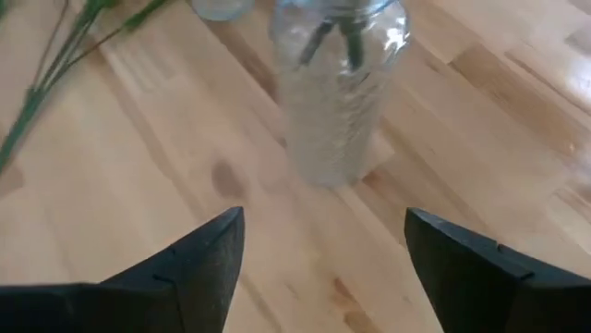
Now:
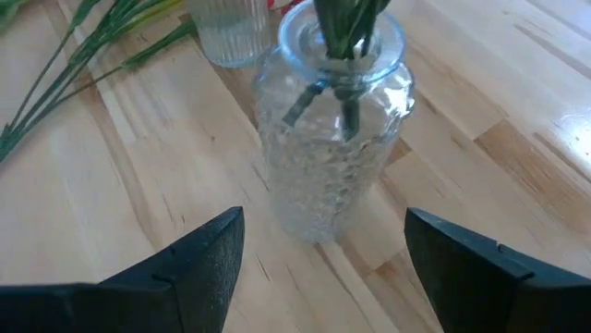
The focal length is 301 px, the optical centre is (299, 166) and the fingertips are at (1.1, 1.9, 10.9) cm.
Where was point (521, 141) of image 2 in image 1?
[492, 61]
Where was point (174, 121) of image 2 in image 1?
[176, 73]
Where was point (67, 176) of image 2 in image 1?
[88, 129]
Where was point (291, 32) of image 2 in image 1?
out of view
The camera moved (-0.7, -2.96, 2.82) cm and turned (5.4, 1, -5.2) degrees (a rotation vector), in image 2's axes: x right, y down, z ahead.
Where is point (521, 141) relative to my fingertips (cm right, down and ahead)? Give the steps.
Same point in image 1: (492, 61)
Lens distortion: small
Corrected for the turn = (492, 61) rotated by (-5.4, -1, 5.2) degrees = (487, 110)
Parallax in x = 487 - 521 = -34 px
Pixels from centre = 487 - 299 = 188 px
Depth = (focal length × move right - pixels from centre × move ahead) / parallax = (301 × (-0.7) - 188 × 2.82) / (-34) = (-210.7 - 530.16) / (-34) = -740.86 / (-34) = 21.8 cm
Right of the camera ≈ 16.3 cm
Down from the camera ≈ -1.8 cm
From the fingertips = (right, down, depth) - fingertips = (16.3, -1.8, 21.8) - (1.1, 1.9, 10.9) = (15.2, -3.7, 10.9) cm
If I closed now, would that point be between the fingertips? no
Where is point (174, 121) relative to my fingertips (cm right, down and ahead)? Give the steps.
Same point in image 1: (176, 73)
Lens distortion: small
Corrected for the turn = (176, 73) rotated by (-5.4, -1, 5.2) degrees = (181, 92)
Parallax in y = 92 - 121 = -29 px
Pixels from centre = 92 - 166 = -74 px
Depth = (focal length × move down - pixels from centre × move ahead) / parallax = (301 × (-2.96) - (-74) × 2.82) / (-29) = (-890.96 - (-208.68)) / (-29) = -682.28 / (-29) = 23.5 cm
Right of the camera = (x - centre x) × depth / focal length = (174 - 299) × 23.5 / 301 = -9.8 cm
Down from the camera = (y - centre y) × depth / focal length = (121 - 166) × 23.5 / 301 = -3.5 cm
From the fingertips = (right, down, depth) - fingertips = (-9.8, -3.5, 23.5) - (1.1, 1.9, 10.9) = (-10.9, -5.4, 12.6) cm
If I closed now, would that point be between the fingertips? no
